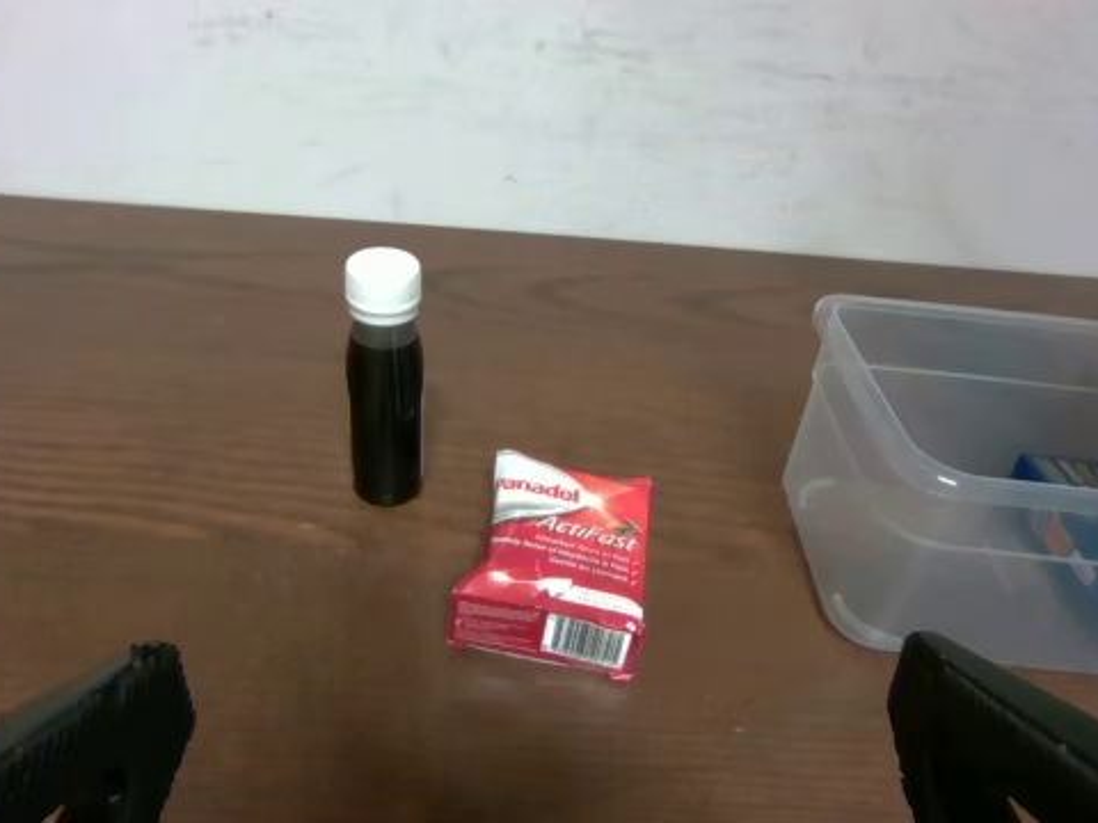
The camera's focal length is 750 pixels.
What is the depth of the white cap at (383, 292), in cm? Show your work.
True size ≈ 3.0 cm
Edge pixels: (383, 248), (383, 325)
Size in the image = 325 − 248 = 77 px
Depth = focal length × true size ÷ size in the image = 750 × 3.0 ÷ 77 = 29.2 cm
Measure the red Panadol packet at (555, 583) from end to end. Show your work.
True size ≈ 7.7 cm
Edge pixels: (540, 659), (578, 473)
Size in the image = √((578 − 540)² + (659 − 473)²) = 190 px
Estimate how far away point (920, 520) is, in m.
0.250
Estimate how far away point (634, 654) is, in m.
0.273
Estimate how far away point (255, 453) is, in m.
0.362
